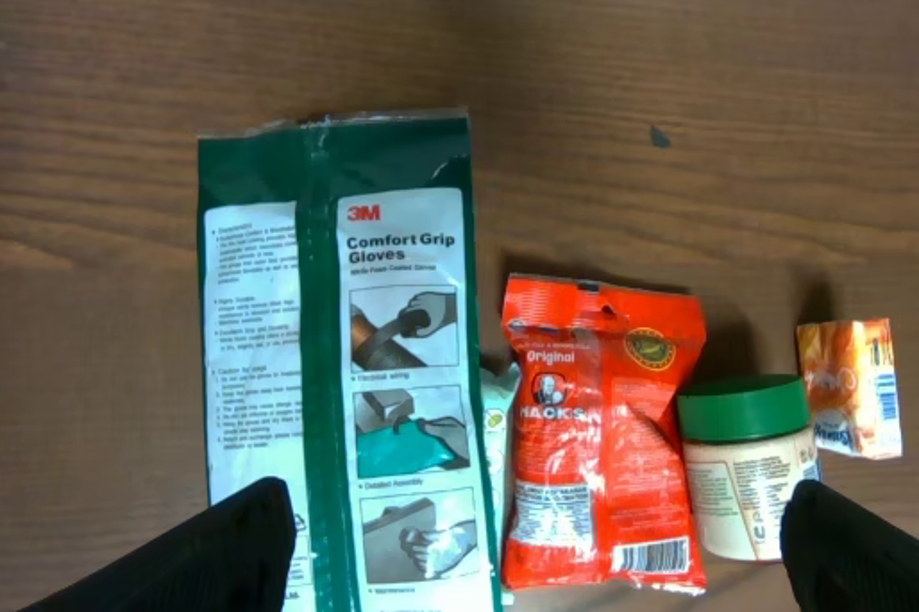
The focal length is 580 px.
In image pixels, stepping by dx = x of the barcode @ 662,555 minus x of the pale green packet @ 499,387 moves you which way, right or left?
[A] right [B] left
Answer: [A] right
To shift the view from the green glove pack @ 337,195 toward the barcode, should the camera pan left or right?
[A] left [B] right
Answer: [B] right
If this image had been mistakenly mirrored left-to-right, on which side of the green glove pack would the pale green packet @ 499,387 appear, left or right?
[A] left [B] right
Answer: [A] left
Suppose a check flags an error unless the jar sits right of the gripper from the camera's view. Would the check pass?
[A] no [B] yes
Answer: [B] yes
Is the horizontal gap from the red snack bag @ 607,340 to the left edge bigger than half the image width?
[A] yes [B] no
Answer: [A] yes
